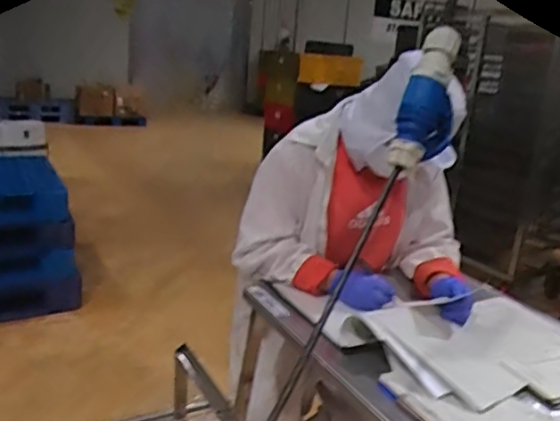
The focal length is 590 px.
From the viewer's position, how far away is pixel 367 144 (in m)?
1.355

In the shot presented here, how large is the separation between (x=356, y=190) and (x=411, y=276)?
260mm

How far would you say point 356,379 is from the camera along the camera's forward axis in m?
0.989

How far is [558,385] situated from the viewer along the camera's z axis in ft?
3.164

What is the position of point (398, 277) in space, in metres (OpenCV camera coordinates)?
(0.297, 0.169, 1.488)

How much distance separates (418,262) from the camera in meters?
1.434

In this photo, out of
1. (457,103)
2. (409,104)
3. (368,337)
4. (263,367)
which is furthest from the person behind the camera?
(263,367)

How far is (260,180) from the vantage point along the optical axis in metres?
1.391

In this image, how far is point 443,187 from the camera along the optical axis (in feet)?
4.849

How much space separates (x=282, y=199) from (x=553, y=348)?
629mm

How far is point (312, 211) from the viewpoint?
4.496 feet

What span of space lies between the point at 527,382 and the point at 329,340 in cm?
33.5

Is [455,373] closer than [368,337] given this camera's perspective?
Yes

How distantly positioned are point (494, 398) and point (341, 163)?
632mm

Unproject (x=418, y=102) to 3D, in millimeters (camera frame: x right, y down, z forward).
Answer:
(180, -140, 767)

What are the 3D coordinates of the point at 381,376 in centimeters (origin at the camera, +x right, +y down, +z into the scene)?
(16.4, 26.9, 95.7)

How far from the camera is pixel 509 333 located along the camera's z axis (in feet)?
3.814

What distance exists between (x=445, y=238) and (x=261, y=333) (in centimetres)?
51.0

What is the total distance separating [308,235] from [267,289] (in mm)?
167

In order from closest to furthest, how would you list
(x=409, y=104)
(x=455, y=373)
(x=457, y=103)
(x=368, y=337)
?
1. (x=409, y=104)
2. (x=455, y=373)
3. (x=368, y=337)
4. (x=457, y=103)

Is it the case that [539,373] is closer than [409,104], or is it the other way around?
[409,104]

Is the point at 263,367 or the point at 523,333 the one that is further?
the point at 263,367

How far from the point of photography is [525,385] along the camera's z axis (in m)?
0.956
